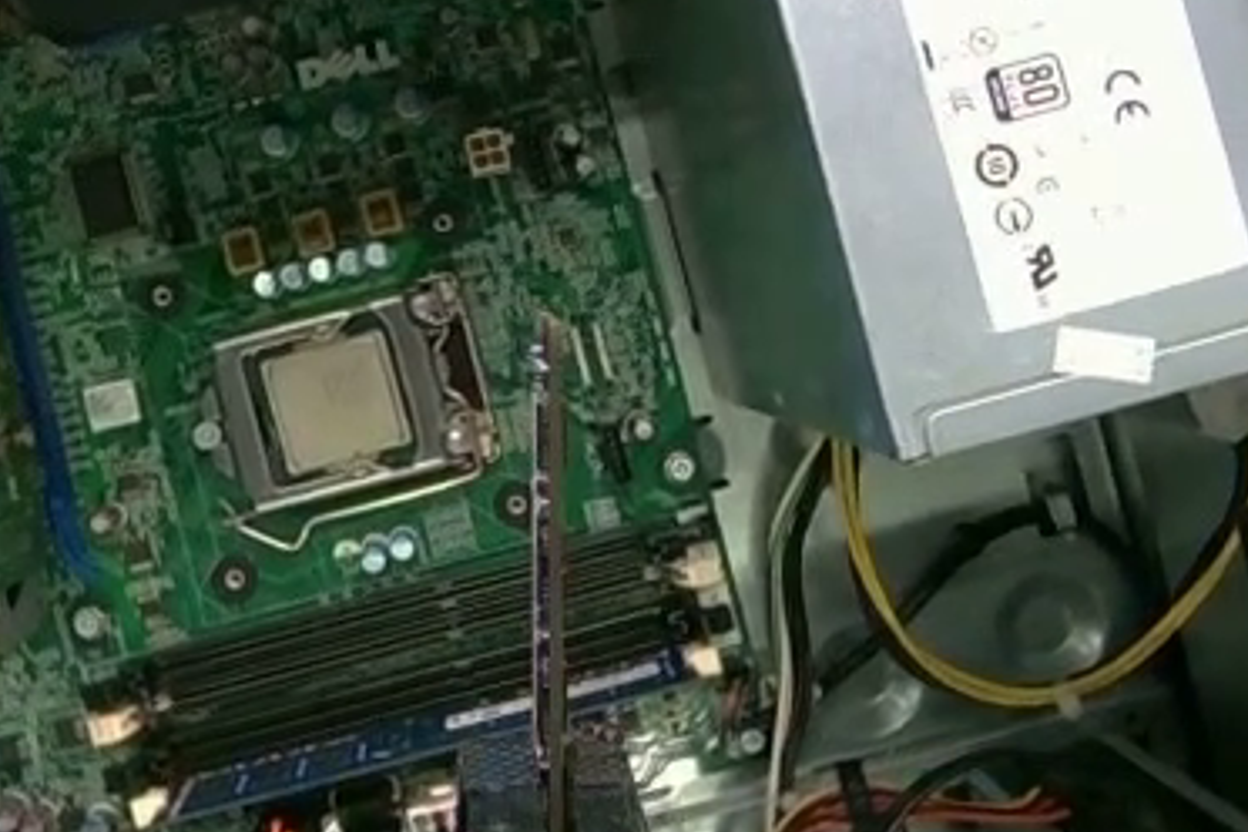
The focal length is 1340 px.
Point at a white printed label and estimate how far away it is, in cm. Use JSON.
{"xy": [1051, 52], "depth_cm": 20.5}
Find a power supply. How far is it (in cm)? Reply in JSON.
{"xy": [843, 260], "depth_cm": 20.6}
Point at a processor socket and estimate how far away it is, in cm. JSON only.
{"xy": [330, 404], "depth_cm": 33.9}
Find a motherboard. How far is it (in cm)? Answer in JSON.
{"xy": [508, 176], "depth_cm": 34.6}
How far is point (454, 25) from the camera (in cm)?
34.6
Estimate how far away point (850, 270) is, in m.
0.20
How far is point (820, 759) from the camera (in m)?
0.34
